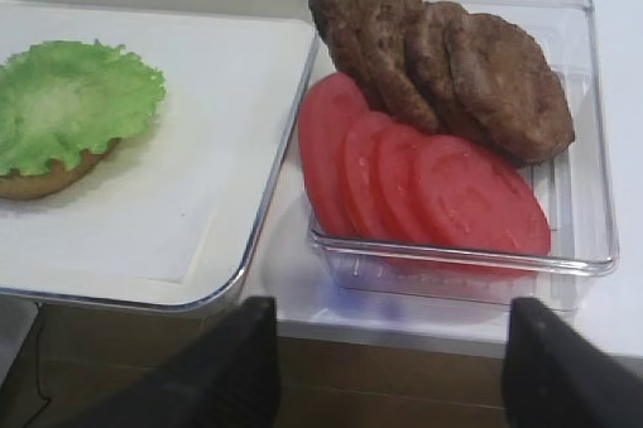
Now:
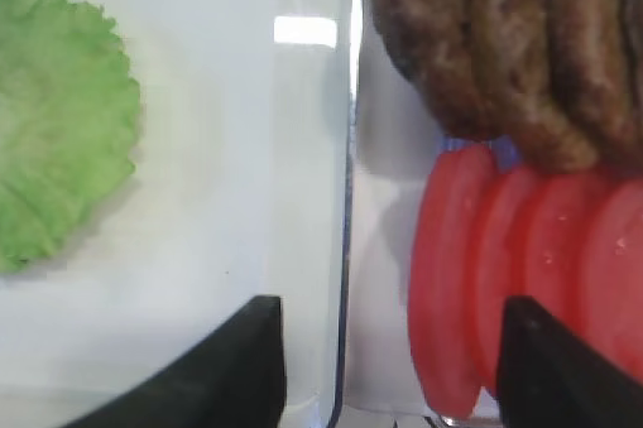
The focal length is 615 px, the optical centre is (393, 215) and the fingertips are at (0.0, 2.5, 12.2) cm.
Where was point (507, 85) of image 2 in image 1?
[376, 47]
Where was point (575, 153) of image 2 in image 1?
[420, 106]
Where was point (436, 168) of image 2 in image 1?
[319, 83]
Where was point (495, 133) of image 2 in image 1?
[373, 89]
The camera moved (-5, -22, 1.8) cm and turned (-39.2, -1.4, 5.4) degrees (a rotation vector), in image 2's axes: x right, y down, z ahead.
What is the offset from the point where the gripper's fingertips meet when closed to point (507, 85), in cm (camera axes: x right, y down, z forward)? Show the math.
Same point in image 1: (376, 47)
Lens distortion: small
With the camera's turn undone = (376, 47) rotated by (39.2, 1.4, -5.4) degrees = (330, -640)
Parallax in y = -640 - 85 = -725 px
Pixels from centre = -640 - 215 = -855 px
Depth = (focal length * move down - pixels from centre * move ahead) / parallax = (615 * (-22) - (-855) * 1.8) / (-725) = (-13530 - (-1539)) / (-725) = -11991 / (-725) = 16.5 cm
Right of the camera = (x - centre x) * depth / focal length = (507 - 393) * 16.5 / 615 = 3.1 cm
Down from the camera = (y - centre y) * depth / focal length = (85 - 215) * 16.5 / 615 = -3.5 cm
Offset = (right, down, depth) - fingertips = (3.1, -3.5, 16.5) - (0.0, 2.5, 12.2) = (3.1, -6.0, 4.3) cm
Between the fingers? no
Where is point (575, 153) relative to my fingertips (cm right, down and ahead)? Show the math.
Same point in image 1: (420, 106)
Lens distortion: small
With the camera's turn undone = (420, 106) rotated by (39.2, 1.4, -5.4) degrees = (410, -504)
Parallax in y = -504 - 153 = -657 px
Pixels from centre = -504 - 215 = -719 px
Depth = (focal length * move down - pixels from centre * move ahead) / parallax = (615 * (-22) - (-719) * 1.8) / (-657) = (-13530 - (-1294.2)) / (-657) = -12235.8 / (-657) = 18.6 cm
Right of the camera = (x - centre x) * depth / focal length = (575 - 393) * 18.6 / 615 = 5.5 cm
Down from the camera = (y - centre y) * depth / focal length = (153 - 215) * 18.6 / 615 = -1.9 cm
Offset = (right, down, depth) - fingertips = (5.5, -1.9, 18.6) - (0.0, 2.5, 12.2) = (5.5, -4.4, 6.4) cm
Between the fingers? no
